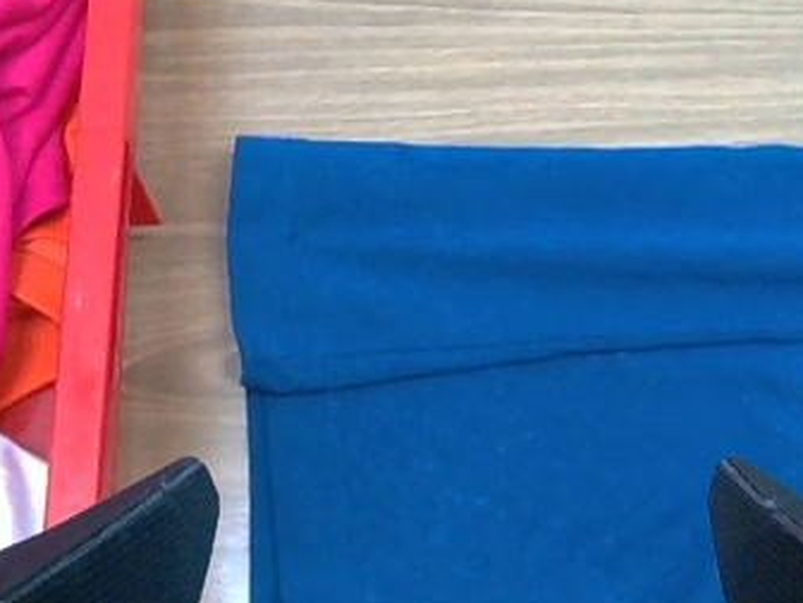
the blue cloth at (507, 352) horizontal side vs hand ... Right
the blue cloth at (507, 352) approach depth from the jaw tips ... 14.0 cm
